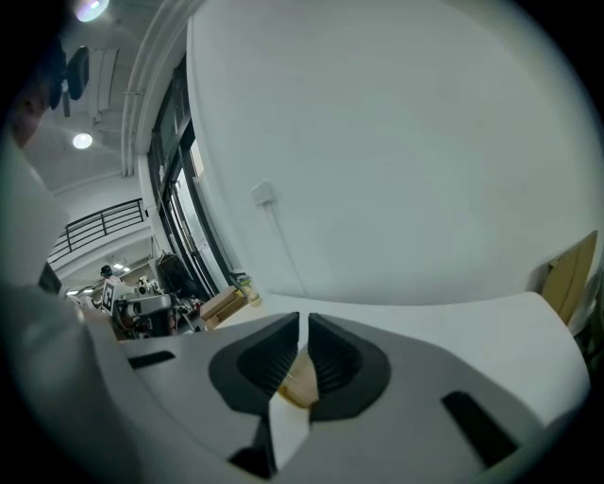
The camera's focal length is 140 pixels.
1. The spot at pixel (393, 293) — depth? Use metres.
0.470
2. Find the distance between the spot at pixel (209, 267) and the camera. Use metres.
1.916
3. camera distance: the spot at pixel (390, 172) less than the spot at pixel (392, 267)?
yep
4. The spot at pixel (316, 152) further away than the spot at pixel (186, 279)?
nope
